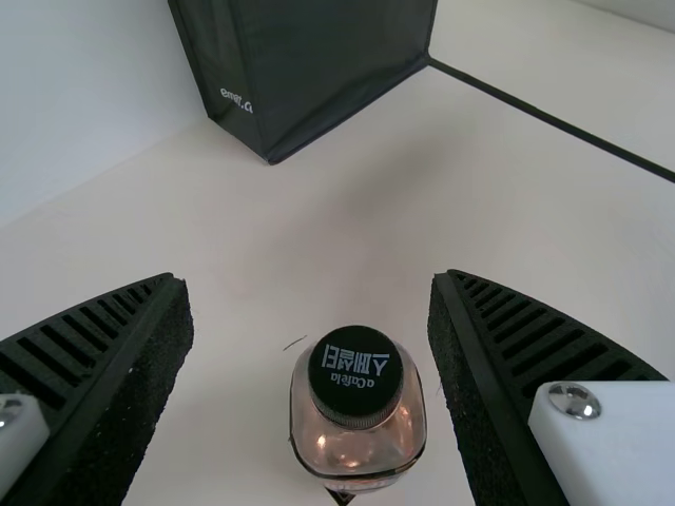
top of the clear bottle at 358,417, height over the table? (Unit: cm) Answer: It reaches 16.9 cm.
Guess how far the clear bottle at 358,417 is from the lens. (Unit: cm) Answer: The camera is 15.6 cm from the clear bottle at 358,417.
